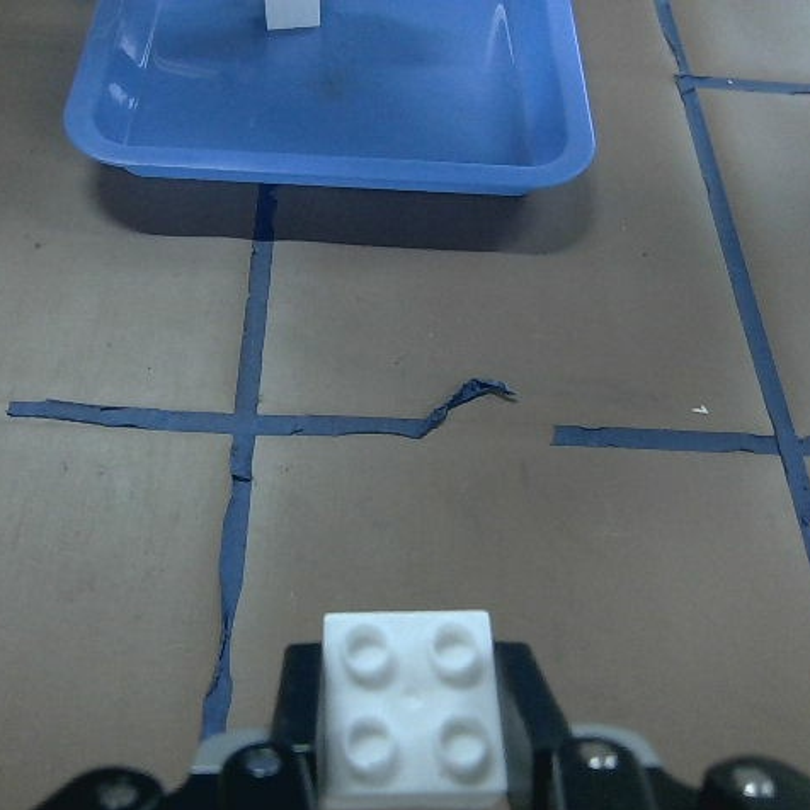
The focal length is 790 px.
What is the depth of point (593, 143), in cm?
39.3
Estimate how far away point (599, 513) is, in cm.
33.1
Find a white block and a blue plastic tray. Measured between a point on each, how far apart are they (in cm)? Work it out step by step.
White block: pixel (410, 739), depth ≈ 13.9 cm
Blue plastic tray: pixel (407, 94), depth ≈ 45.5 cm
Gap in the image plane ≈ 24.0 cm
Depth gap = 45.5 - 13.9 = 31.6 cm
Straight-line distance = sqrt(gap in the image plane^2 + depth gap^2) = sqrt(24.0^2 + 31.6^2) = 39.7 cm
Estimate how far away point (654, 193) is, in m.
0.424
